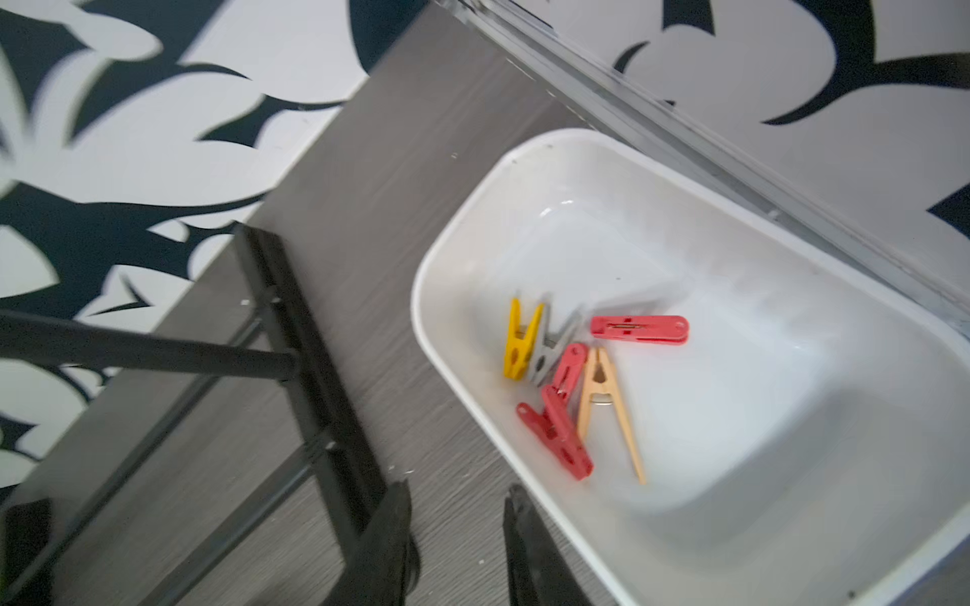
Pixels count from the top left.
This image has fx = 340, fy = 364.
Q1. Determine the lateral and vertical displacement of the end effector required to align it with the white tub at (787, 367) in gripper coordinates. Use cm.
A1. right: 17.9 / down: 2.6

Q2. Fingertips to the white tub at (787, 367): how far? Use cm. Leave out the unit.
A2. 20.4

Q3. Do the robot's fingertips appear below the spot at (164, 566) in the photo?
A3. no

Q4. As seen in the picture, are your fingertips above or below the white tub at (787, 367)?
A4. below

